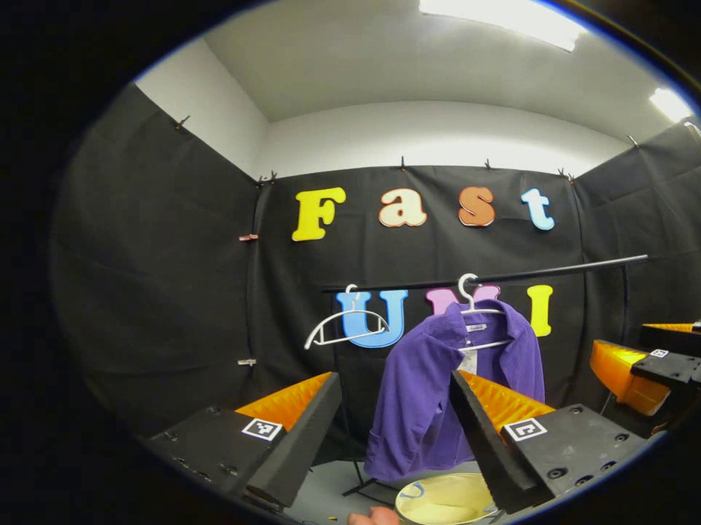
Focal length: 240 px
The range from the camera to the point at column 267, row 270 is 114.6 centimeters.
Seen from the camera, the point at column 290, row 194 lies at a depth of 125.2 centimeters.
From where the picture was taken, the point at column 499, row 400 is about 8.6 centimeters away.
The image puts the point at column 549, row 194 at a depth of 92.0 centimeters.
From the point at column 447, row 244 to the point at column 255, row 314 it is 100.9 centimeters.
